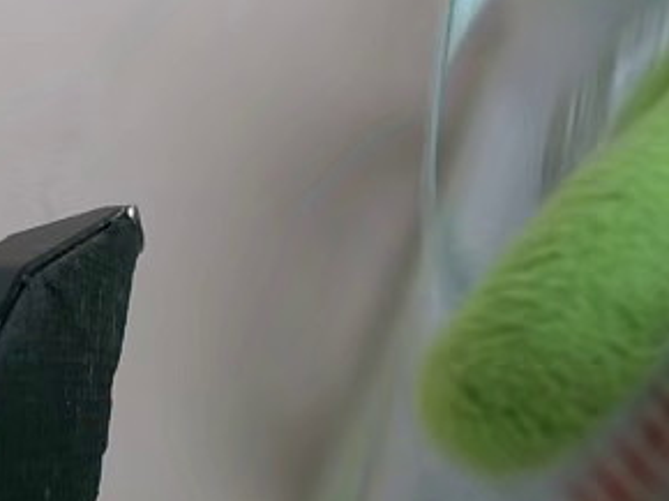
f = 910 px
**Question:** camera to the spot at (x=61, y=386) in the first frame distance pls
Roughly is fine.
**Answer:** About 8 centimetres from the camera.

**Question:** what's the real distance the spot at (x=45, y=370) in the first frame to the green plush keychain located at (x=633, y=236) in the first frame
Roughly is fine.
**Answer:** roughly 5 centimetres

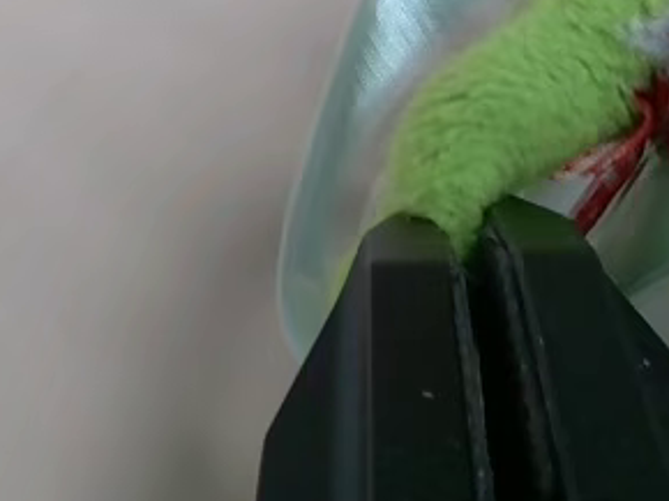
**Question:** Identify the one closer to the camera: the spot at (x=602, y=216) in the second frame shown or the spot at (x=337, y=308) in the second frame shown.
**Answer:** Looks like the spot at (x=337, y=308) in the second frame shown.

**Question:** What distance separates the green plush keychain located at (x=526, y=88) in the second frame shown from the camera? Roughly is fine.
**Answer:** I'd estimate 9 centimetres.

